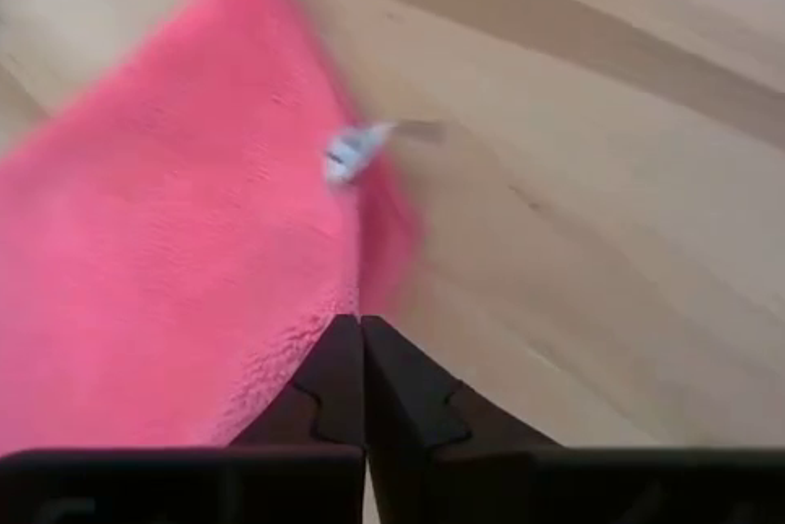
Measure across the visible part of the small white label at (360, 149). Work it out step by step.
Real size ≈ 3.5 cm
Opposite edges: (327, 165), (421, 120)
Apparent size = √((421 − 327)² + (165 − 120)²) = 104 px
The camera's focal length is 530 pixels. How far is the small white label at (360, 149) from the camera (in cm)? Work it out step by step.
Depth = focal length × real size ÷ apparent size = 530 × 3.5 ÷ 104 = 17.8 cm
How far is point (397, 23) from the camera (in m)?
0.183
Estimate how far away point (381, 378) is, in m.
0.081
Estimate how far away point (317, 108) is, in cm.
18.8
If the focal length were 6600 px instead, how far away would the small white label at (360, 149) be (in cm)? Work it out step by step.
Depth = focal length × real size ÷ apparent size = 6600 × 3.5 ÷ 104 = 222.1 cm
